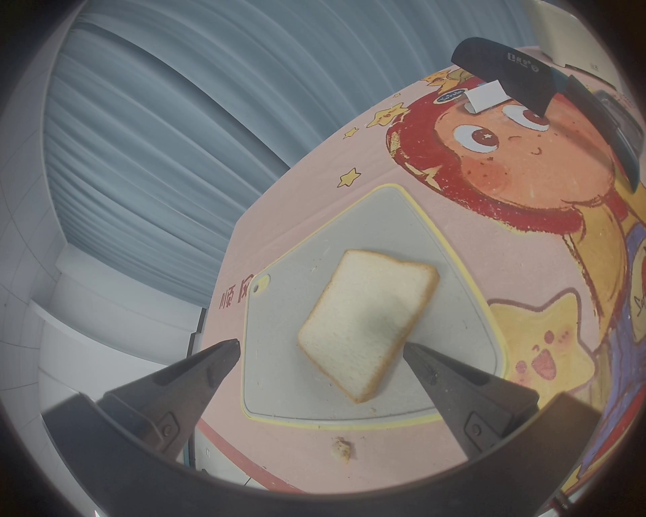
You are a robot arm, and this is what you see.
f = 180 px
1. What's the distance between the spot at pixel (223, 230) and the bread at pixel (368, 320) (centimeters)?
approximately 147.7 centimeters
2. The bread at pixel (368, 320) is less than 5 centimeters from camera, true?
no
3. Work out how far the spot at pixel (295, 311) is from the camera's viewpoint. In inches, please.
approximately 6.9 inches
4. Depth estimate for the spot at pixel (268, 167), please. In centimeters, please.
approximately 86.0 centimeters
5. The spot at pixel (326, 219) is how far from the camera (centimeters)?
approximately 21.5 centimeters
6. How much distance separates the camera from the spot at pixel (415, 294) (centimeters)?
approximately 9.9 centimeters
